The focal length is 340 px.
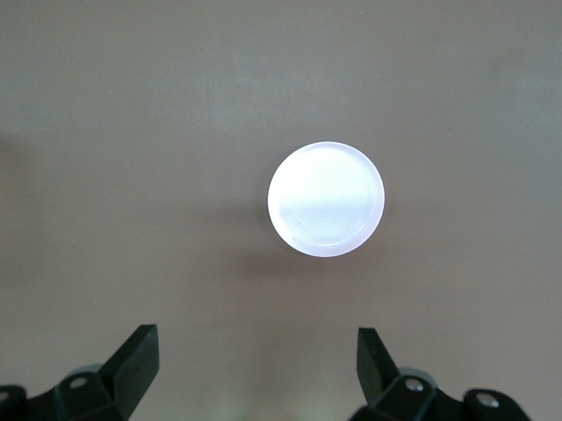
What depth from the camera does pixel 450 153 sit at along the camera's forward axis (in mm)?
544

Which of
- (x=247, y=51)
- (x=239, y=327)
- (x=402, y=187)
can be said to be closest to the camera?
(x=247, y=51)

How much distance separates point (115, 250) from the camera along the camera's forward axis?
22.15 inches

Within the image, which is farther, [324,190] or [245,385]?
[245,385]

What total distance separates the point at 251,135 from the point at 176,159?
0.125 m

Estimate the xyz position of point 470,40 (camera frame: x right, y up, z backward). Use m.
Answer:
(0.285, 0.261, -0.512)

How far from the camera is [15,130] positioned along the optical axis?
1.718ft

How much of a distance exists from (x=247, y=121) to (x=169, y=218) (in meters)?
0.202

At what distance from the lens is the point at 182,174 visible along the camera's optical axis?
542 mm

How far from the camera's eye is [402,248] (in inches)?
22.54

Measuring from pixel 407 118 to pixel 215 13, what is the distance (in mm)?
332

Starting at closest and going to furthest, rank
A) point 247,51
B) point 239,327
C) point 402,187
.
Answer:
point 247,51
point 402,187
point 239,327

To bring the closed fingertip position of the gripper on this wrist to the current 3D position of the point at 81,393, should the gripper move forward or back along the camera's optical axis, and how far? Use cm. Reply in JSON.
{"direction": "back", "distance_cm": 6.3}

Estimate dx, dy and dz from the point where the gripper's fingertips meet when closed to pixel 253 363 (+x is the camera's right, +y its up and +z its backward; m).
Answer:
(-0.043, -0.212, -0.442)

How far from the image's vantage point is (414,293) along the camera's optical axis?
587 millimetres

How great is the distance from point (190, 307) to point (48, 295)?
241 millimetres

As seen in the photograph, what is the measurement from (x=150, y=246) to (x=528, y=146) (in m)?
0.637

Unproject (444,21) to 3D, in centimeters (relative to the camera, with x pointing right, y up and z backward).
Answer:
(24.3, 28.7, -50.6)

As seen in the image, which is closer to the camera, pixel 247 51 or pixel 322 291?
pixel 247 51

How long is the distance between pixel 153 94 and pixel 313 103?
247 mm

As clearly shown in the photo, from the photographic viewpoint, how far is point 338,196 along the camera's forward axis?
0.554m

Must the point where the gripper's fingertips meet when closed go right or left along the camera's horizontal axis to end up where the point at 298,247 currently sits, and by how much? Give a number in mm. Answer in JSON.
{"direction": "right", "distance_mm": 35}

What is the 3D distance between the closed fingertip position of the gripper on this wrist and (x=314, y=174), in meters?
0.405

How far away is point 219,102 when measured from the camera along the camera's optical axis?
52.3cm

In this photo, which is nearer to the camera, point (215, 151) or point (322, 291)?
point (215, 151)

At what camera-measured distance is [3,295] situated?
573 millimetres

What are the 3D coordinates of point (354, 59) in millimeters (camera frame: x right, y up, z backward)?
(108, 233, -514)
